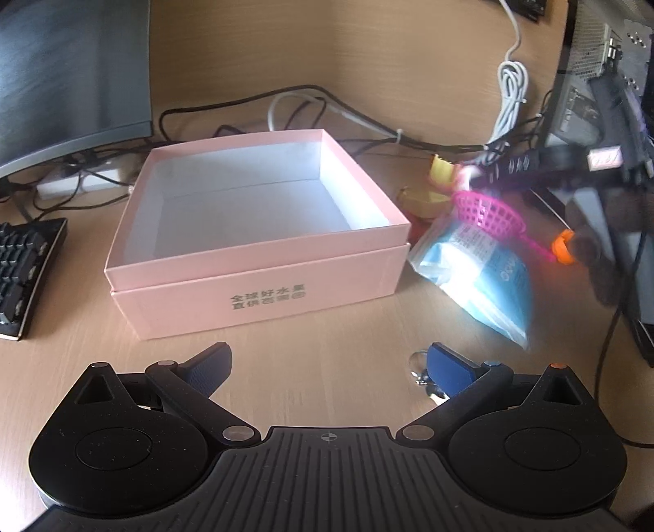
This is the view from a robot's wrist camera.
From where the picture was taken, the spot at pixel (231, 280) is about 17.2 cm away.
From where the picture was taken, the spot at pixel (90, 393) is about 6.6 cm away.
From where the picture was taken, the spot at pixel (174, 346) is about 18.4 cm away.
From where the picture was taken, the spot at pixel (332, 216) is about 29.8 cm away.
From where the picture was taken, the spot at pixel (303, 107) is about 37.3 cm away.
